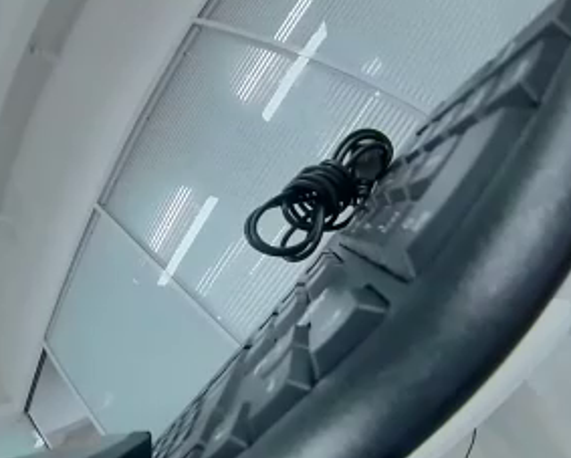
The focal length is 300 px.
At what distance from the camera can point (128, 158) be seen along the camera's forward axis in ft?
4.686

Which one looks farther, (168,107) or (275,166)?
(168,107)

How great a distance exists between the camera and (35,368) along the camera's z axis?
5.078ft

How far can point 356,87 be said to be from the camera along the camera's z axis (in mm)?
1098

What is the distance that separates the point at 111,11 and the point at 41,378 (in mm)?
2593

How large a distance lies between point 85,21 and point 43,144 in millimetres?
899

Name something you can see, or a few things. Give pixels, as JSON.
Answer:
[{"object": "coiled cable", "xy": [321, 196]}]

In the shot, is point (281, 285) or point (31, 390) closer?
point (281, 285)

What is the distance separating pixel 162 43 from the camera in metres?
1.387

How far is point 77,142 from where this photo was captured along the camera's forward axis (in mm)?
1527

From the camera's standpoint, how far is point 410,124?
1.028m

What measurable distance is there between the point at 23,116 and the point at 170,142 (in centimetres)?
145.3

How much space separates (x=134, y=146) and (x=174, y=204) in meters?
0.434

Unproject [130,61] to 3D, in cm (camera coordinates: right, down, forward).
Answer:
(-76.8, -93.4, 144.6)

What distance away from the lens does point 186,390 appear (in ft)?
3.807

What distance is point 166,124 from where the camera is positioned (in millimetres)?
1369

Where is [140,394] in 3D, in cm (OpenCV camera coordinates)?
(-69.1, 80.8, 123.5)

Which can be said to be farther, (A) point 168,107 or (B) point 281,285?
(A) point 168,107
